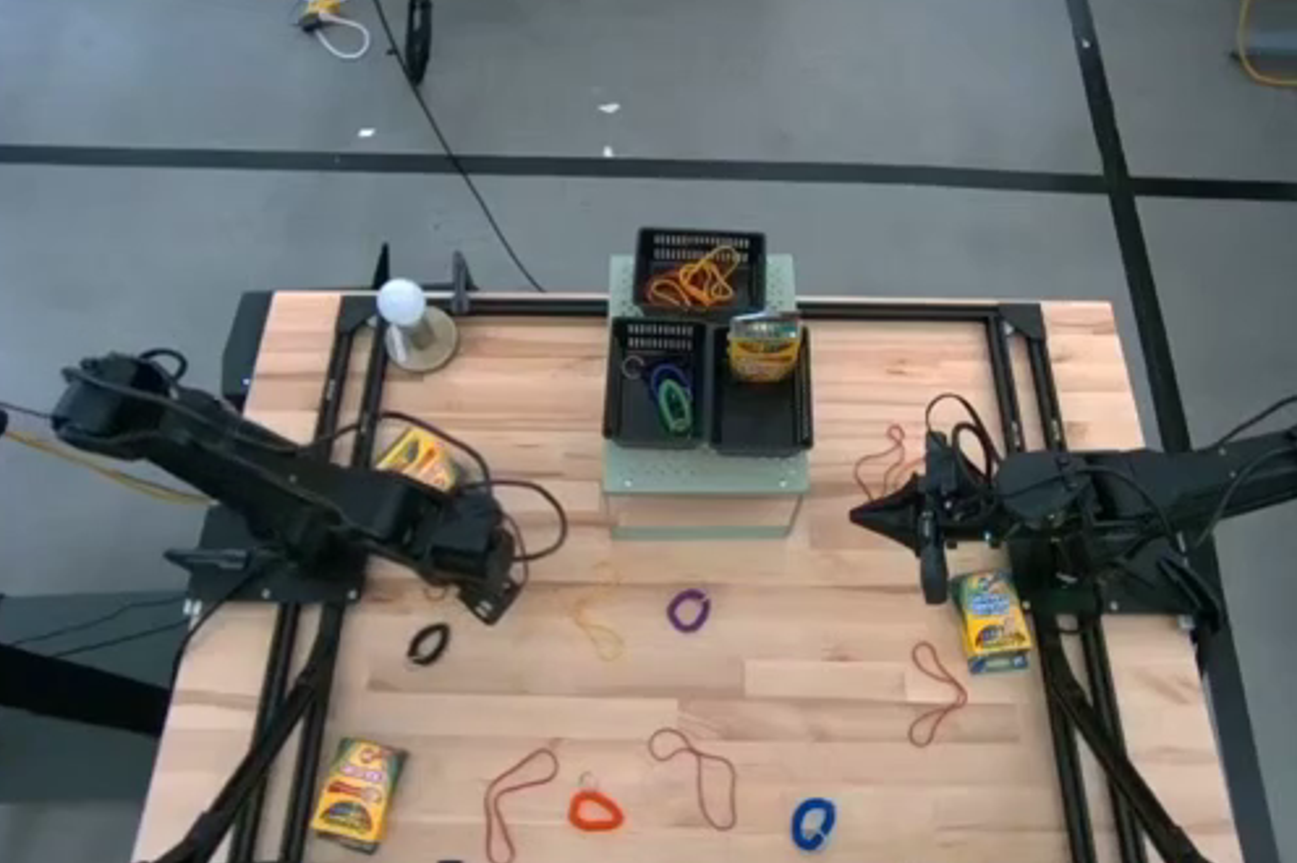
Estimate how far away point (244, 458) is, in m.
0.71
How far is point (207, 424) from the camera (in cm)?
69.8
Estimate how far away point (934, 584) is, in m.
0.77
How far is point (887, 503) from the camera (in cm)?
85.8
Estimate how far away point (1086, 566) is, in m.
0.90
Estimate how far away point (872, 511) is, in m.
0.87
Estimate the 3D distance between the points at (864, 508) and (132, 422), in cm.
68.7
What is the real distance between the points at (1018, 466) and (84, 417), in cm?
78.9
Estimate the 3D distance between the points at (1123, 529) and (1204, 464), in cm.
9.8
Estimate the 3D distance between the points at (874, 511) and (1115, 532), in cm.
22.4
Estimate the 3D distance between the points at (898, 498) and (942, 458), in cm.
8.4
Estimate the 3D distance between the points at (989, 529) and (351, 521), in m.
0.60
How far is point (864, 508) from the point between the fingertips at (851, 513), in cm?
1.6
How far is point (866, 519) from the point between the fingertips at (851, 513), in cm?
2.3
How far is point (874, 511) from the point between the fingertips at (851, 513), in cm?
2.4
